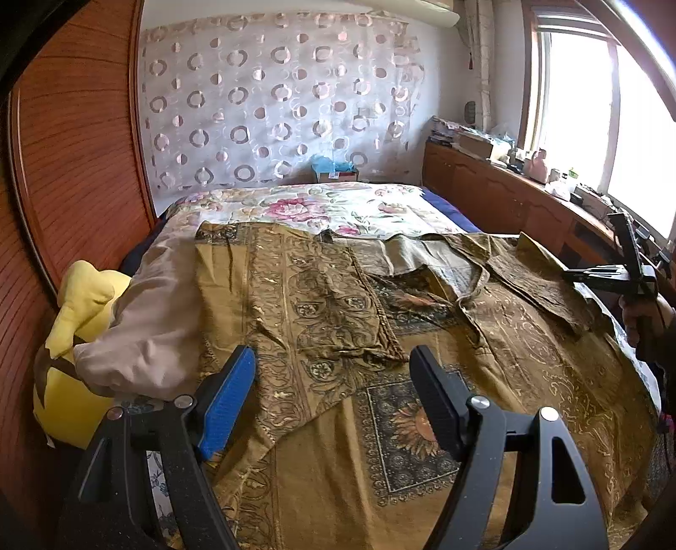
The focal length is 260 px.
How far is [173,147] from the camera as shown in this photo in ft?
4.87

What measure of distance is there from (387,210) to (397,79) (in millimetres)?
1384

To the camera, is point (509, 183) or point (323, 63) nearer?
point (509, 183)

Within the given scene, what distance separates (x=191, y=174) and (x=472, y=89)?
247.2 cm

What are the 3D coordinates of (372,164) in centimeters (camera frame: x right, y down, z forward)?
(34.2, -98.8, 197.6)

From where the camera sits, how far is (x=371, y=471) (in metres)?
0.13

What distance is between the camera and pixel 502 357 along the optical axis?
19.7cm

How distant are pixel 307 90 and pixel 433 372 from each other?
6.685 ft

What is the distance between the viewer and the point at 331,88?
1.54m

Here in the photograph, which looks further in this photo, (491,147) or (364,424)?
(491,147)

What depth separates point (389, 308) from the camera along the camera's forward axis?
0.25 m

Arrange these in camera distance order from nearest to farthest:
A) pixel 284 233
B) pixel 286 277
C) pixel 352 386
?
pixel 352 386 < pixel 286 277 < pixel 284 233

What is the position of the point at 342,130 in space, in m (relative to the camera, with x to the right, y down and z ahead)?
(0.089, -1.187, 1.775)

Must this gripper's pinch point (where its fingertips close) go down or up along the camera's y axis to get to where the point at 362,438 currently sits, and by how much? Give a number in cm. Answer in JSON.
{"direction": "down", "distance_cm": 6.6}

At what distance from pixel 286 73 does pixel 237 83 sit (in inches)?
13.99

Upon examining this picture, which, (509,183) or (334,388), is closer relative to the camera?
(334,388)

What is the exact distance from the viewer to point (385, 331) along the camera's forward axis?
8.67 inches

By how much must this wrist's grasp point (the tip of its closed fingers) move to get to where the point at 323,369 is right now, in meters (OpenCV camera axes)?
(-0.005, 0.027, 0.054)

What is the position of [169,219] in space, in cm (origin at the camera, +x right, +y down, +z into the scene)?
(-68.9, -27.6, 93.8)

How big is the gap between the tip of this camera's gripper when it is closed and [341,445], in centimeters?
7.0

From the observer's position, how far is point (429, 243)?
356 millimetres

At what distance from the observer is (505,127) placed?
1.45 m

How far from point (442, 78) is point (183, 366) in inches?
101.40

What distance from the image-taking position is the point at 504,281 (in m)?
0.29

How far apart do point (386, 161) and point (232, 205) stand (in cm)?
142.7

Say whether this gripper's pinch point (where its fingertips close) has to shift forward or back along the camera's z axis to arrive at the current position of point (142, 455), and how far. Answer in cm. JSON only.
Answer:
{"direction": "back", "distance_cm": 7.8}

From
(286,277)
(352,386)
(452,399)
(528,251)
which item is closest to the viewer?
(452,399)
